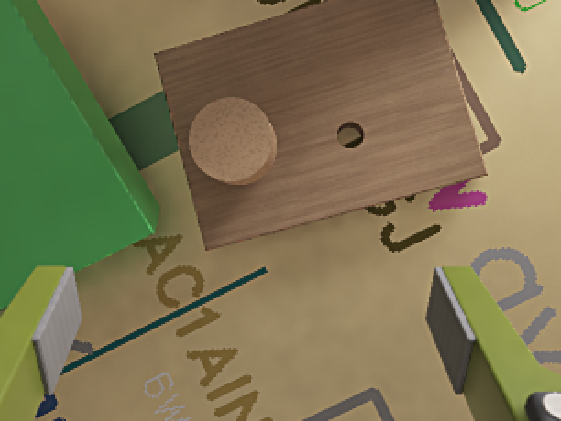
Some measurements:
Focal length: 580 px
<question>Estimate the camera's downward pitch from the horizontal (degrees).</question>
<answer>about 86°</answer>
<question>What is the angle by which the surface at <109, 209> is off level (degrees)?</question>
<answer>about 24°</answer>
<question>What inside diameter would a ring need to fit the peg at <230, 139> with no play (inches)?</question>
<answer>about 1 in</answer>
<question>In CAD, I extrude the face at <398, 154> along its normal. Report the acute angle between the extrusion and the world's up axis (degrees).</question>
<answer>about 0°</answer>
